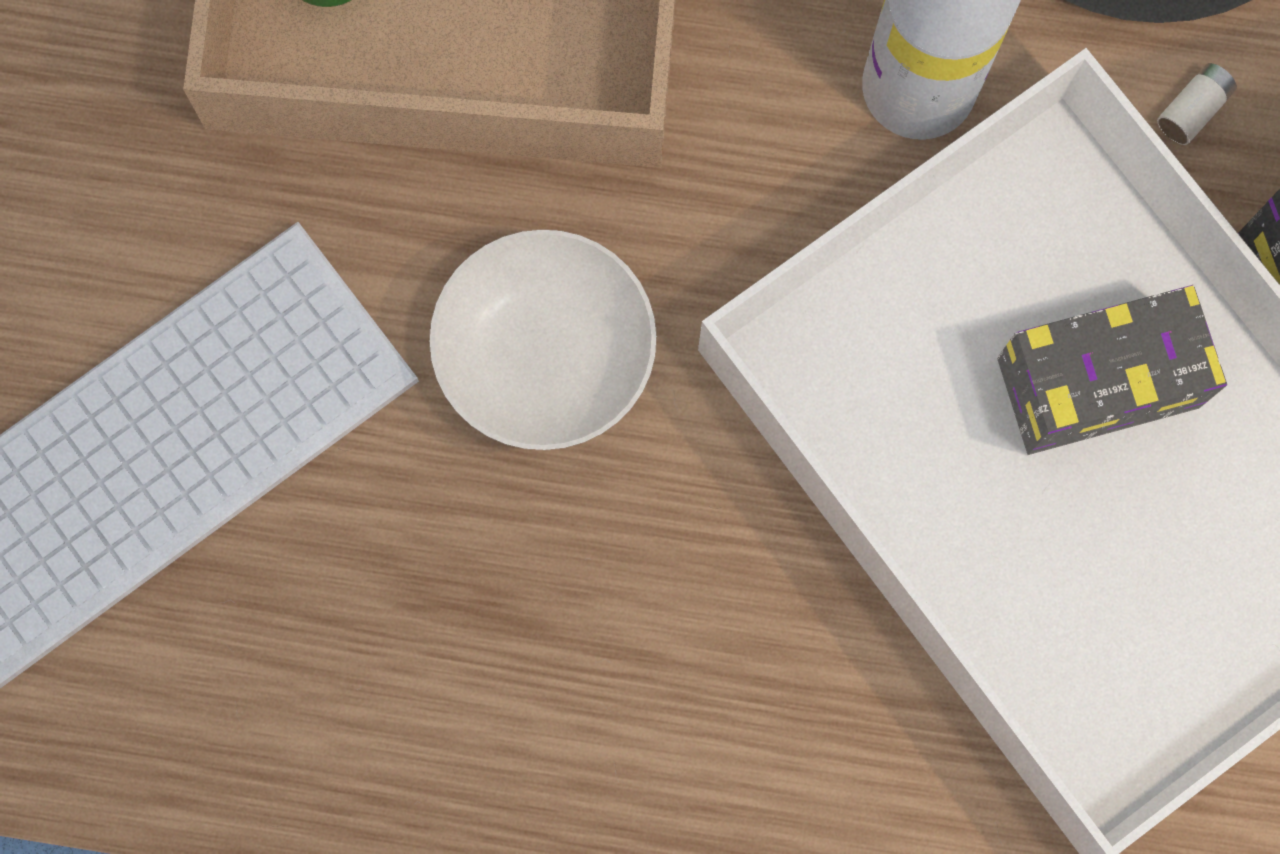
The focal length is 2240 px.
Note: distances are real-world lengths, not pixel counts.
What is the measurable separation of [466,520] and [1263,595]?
50.4 centimetres

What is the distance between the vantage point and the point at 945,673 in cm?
139.1

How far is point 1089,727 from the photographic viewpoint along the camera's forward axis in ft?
4.56

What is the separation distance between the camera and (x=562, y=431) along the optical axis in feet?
4.63

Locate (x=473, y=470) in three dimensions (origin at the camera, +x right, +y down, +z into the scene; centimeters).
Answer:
(-10.6, 2.8, 142.2)

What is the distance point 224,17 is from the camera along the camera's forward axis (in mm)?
1452

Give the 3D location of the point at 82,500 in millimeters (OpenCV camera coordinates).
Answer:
(-349, 46, 1399)

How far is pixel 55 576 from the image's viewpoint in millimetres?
1393

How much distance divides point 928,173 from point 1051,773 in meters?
0.38

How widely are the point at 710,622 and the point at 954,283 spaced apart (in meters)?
0.27

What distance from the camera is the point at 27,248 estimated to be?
144.9 centimetres

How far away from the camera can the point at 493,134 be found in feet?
4.68

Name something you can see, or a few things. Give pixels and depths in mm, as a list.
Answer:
- box (1111, 369): 1363 mm
- keyboard (180, 437): 1411 mm

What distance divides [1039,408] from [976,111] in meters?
0.23

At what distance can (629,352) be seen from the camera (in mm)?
1424
